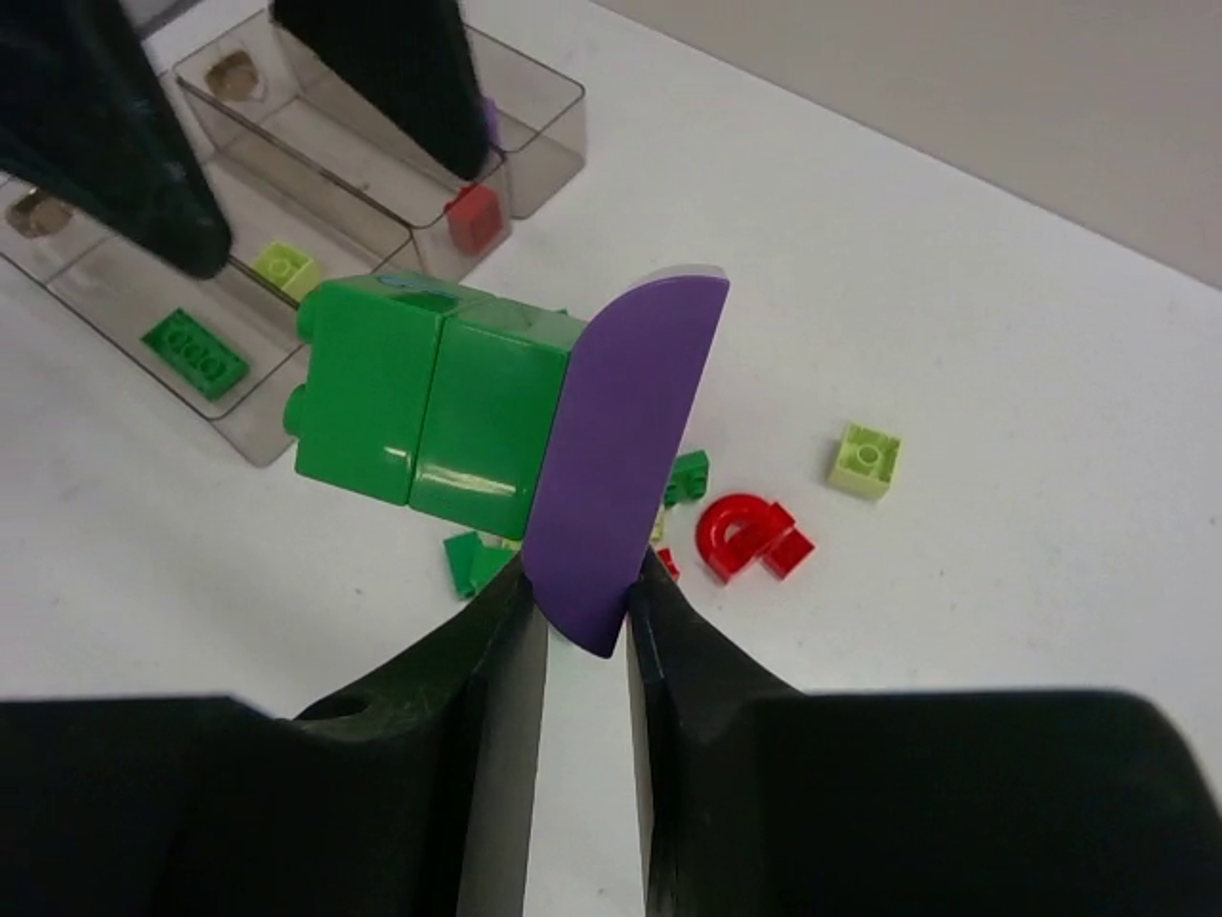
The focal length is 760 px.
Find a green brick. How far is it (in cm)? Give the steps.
Pixel: (201, 358)
Endpoints: (178, 373), (212, 335)
Size in the image = √((212 - 178)² + (373 - 335)²) = 51 px
Real size ≈ 3.1 cm
Distance = focal length · real size / size in the image = 760 · 3.1 / 51 = 46.2 cm
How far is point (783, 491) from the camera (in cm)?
43.3
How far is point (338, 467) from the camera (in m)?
0.125
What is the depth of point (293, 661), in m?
0.391
